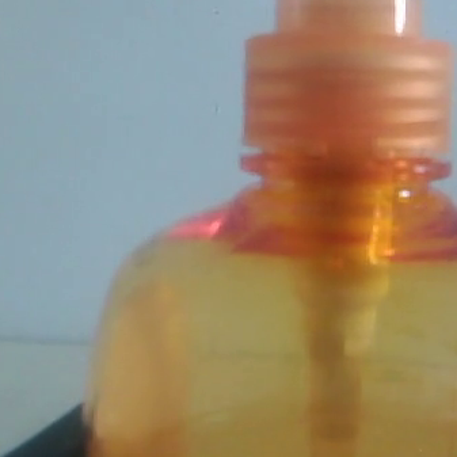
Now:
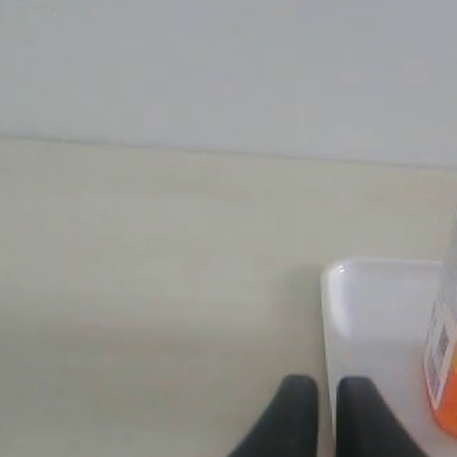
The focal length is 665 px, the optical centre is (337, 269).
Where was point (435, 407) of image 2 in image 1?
out of view
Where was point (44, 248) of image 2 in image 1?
out of view
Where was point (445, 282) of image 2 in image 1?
out of view
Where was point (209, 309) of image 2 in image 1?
out of view
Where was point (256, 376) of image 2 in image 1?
out of view
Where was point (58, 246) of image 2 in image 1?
out of view
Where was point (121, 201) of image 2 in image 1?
out of view
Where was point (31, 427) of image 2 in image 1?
out of view
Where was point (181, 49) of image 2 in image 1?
out of view
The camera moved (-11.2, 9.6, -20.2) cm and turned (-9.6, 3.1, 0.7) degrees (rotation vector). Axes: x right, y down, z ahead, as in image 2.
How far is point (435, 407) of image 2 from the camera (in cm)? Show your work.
In image 1: out of view, so can't triangulate
Estimated depth ≈ 37.7 cm
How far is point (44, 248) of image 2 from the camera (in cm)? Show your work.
In image 1: out of view, so can't triangulate
Estimated depth ≈ 50.6 cm
